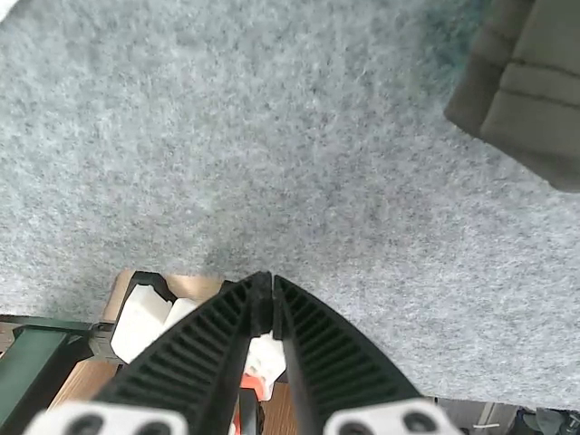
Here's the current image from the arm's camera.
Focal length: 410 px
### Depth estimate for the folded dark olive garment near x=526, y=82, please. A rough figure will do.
Looks like 10 cm.

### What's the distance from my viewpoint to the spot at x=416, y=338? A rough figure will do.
Close to 23 cm.

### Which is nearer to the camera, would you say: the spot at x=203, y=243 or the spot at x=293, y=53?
It's the spot at x=293, y=53.

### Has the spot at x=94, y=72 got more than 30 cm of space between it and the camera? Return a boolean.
false

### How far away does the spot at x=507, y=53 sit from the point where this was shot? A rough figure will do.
I'd estimate 10 cm.

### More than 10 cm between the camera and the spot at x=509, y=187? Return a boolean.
true

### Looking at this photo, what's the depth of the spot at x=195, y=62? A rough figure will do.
16 cm, roughly.

